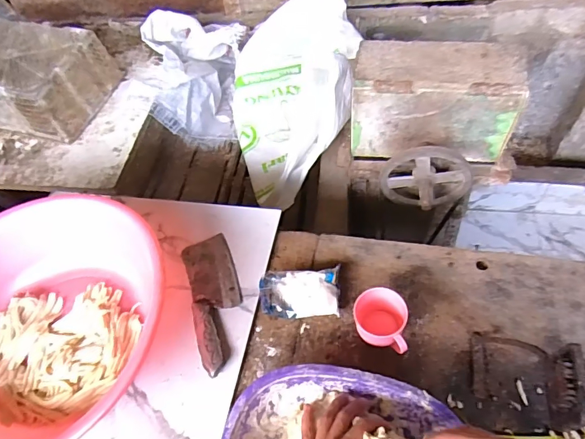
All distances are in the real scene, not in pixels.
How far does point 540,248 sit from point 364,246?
1.183 meters

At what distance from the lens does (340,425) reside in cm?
51.5

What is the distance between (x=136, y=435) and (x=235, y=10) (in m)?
1.498

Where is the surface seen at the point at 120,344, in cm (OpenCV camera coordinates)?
(-26.6, 19.5, 67.4)

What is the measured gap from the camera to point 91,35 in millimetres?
1385

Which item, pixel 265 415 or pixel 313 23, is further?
pixel 313 23

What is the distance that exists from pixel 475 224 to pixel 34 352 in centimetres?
153.8

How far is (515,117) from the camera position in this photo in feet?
2.989

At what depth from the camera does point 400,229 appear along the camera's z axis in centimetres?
117.3

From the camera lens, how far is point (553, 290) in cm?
66.6

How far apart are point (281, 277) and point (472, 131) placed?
58.0cm

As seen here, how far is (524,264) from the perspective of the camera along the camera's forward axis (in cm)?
70.2

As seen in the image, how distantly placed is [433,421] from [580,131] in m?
1.633

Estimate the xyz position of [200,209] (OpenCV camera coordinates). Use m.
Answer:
(-0.175, -0.018, 0.833)

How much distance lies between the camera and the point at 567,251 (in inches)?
63.28

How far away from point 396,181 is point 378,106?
18.5 centimetres

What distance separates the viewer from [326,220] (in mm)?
1123

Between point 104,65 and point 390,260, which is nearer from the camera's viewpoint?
point 390,260

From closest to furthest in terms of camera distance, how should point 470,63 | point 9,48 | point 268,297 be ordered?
point 268,297 → point 470,63 → point 9,48

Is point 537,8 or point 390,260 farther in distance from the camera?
point 537,8

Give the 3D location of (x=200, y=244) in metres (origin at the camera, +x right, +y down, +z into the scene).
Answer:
(-0.167, 0.046, 0.792)

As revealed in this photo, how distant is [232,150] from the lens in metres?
1.459

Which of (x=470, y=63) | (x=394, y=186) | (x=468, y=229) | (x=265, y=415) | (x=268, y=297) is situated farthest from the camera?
(x=468, y=229)
